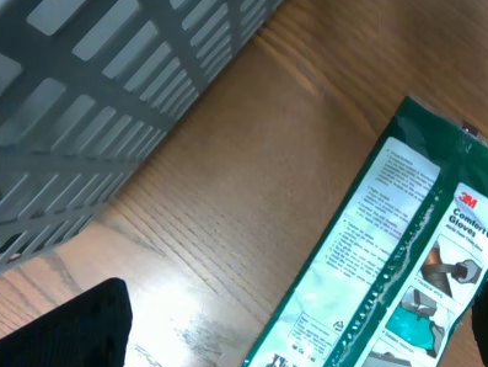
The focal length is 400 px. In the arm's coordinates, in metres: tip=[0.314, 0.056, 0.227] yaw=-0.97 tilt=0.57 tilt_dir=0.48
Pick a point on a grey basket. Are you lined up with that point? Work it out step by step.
Grey basket: at (43, 111)
Where the gripper would land: (274, 233)
Error right in the picture: about -0.080 m
Error up in the picture: about 0.053 m
Picture right, in the arm's axes = (cos(yaw), sin(yaw)) = (cos(-0.97), sin(-0.97)) = (0.565, -0.825)
Picture up, in the arm's axes = (-sin(yaw), cos(yaw)) = (0.825, 0.565)
Move = error right * picture right + error up * picture up = -0.080 * (0.565, -0.825) + 0.053 * (0.825, 0.565) = (-0.001, 0.096) m
New position = tip + move = (0.314, 0.056) + (-0.001, 0.096) = (0.313, 0.152) m
Distance to move = sqrt((-0.001)^2 + 0.096^2) = 0.096 m
Lined up (within 0.02 m)? 0.096 >= 0.02, so no
